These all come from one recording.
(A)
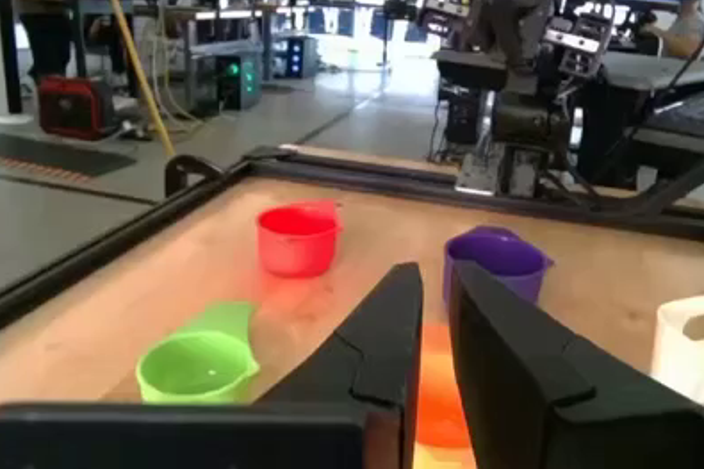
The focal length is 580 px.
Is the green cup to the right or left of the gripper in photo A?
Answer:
left
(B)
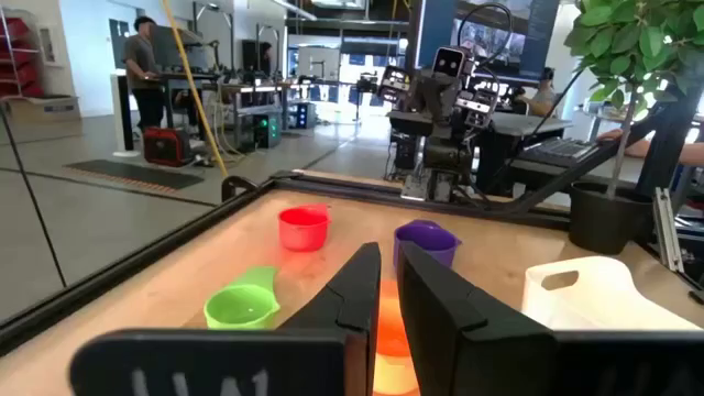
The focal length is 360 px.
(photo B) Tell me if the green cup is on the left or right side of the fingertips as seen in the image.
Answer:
left
